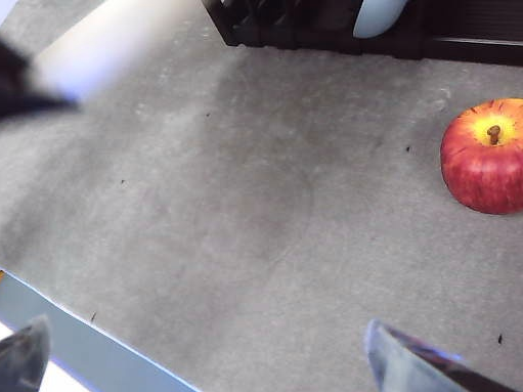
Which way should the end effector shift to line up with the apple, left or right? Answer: Right
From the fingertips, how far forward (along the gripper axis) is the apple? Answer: 183 millimeters
